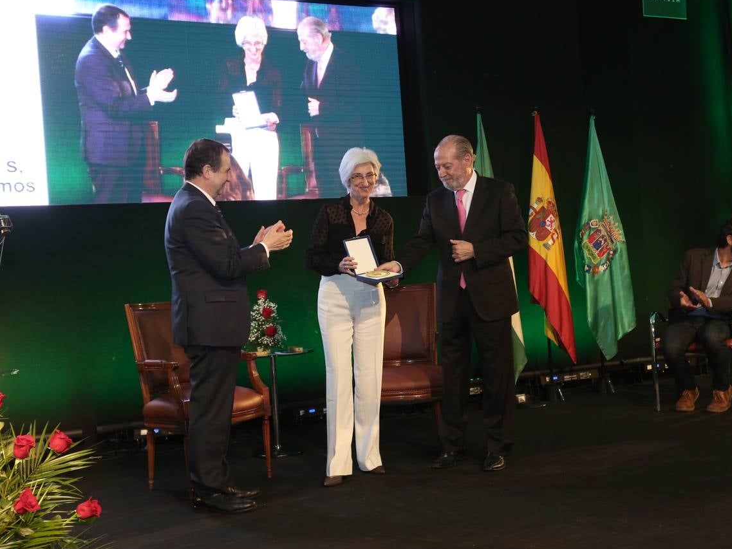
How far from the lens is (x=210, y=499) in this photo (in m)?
3.79

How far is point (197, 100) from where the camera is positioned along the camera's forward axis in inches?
236

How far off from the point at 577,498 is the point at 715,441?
56.9 inches

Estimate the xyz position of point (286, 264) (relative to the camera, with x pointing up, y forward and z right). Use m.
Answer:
(0.08, 6.15, -0.59)

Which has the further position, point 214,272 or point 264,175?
point 264,175

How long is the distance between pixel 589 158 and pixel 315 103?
7.63 feet

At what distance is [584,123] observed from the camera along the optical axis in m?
7.41

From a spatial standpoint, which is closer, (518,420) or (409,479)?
(409,479)

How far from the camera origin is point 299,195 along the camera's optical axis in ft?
20.6

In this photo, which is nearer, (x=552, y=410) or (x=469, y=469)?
(x=469, y=469)

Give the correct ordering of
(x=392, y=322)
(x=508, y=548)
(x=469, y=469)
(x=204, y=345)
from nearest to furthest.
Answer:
(x=508, y=548) < (x=204, y=345) < (x=469, y=469) < (x=392, y=322)

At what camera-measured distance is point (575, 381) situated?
7105 millimetres

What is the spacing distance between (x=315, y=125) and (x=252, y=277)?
1.28m

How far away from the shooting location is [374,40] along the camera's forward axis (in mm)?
6675

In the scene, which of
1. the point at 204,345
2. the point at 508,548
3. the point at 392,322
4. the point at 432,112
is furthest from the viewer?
the point at 432,112

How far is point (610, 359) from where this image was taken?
7220mm

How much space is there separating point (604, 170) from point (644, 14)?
1660mm

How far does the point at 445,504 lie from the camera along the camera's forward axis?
3725mm

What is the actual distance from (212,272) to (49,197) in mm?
2414

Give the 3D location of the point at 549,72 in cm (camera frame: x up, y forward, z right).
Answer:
(175, 725, 159)

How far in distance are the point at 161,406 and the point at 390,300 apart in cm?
168

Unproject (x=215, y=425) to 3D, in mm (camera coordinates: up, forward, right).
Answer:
(-676, 3737, -673)

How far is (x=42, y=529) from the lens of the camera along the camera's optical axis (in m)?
1.51
